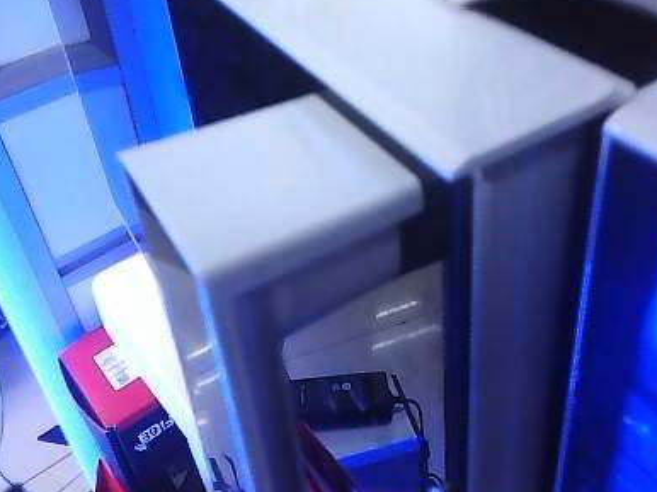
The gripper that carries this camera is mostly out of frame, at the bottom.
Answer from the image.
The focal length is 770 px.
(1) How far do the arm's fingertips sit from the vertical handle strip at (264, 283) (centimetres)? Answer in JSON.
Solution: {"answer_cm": 2.6}
